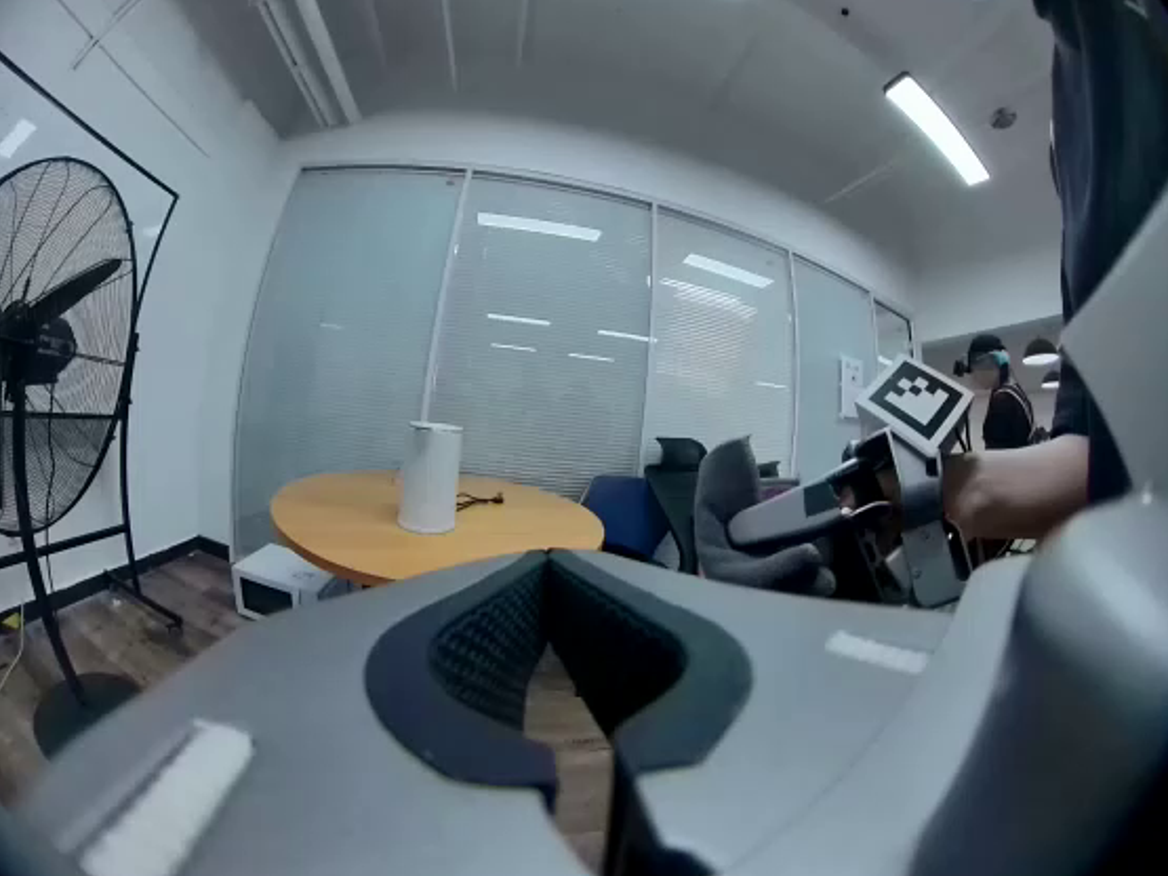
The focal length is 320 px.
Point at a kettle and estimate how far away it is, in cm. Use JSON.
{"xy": [432, 476], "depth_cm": 70.0}
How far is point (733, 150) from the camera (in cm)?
175.5
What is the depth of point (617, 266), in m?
1.610
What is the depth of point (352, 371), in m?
1.399
